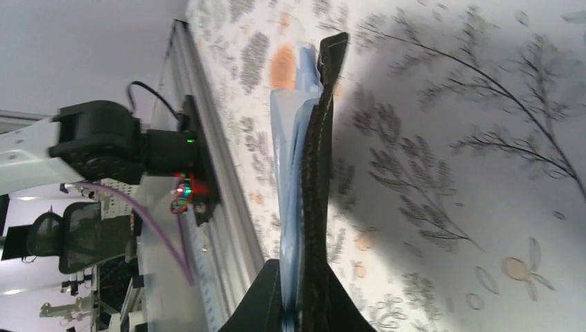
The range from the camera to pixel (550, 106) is 4.2in.
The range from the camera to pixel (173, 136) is 15.3in.
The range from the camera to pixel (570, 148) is 4.0in.
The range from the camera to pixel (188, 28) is 20.4in.
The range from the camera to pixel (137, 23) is 21.4in.
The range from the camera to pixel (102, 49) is 21.9in.
